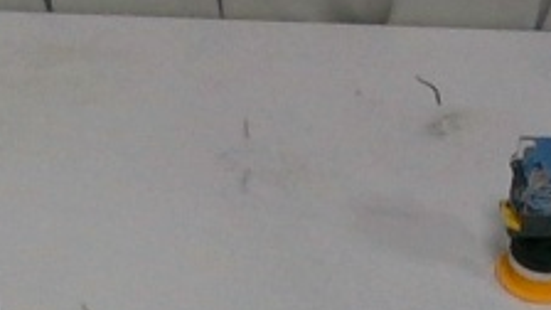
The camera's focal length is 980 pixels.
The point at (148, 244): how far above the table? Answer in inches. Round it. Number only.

0

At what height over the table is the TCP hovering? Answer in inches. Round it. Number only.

10

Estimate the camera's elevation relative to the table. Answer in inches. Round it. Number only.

13

